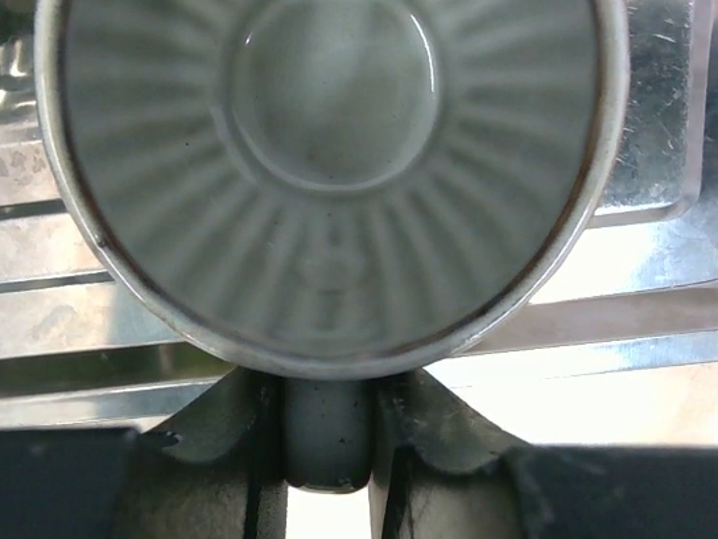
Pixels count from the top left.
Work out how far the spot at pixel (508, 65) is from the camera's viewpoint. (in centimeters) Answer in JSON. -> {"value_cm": 11.0}
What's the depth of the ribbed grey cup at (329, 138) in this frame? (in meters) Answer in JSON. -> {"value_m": 0.127}
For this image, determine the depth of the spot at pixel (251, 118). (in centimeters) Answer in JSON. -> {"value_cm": 12.5}
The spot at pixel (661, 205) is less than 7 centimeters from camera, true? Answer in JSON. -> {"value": false}
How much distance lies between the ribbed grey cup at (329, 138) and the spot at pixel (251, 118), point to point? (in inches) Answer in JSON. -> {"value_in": 0.7}
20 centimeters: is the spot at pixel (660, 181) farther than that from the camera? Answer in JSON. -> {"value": false}
